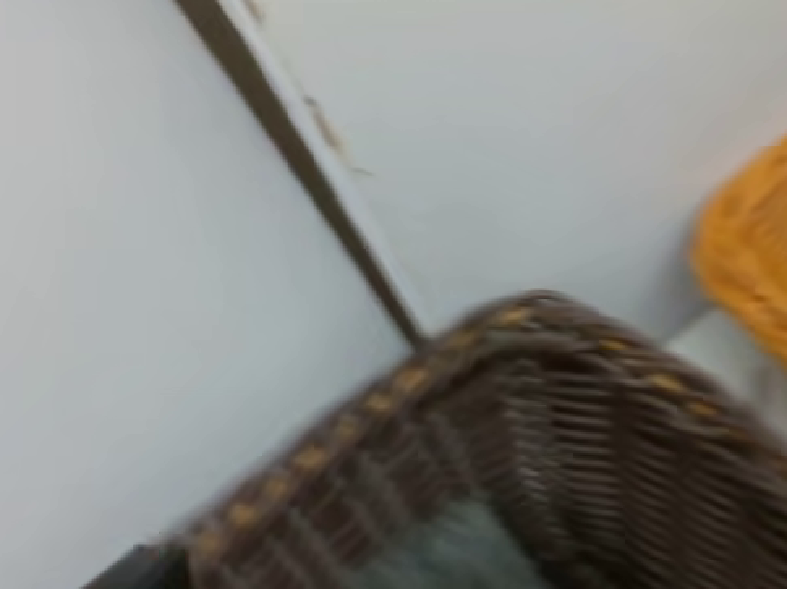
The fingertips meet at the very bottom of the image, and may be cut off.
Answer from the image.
In the approach direction, what's the distance between the fingertips and the dark basket at (680, 533)? Use centimetres. Just the number.
Answer: 13.2
To get my fingers lined up with the dark basket at (680, 533), which way and how far do I move sideways? Use centimetres.
Answer: right 5.5
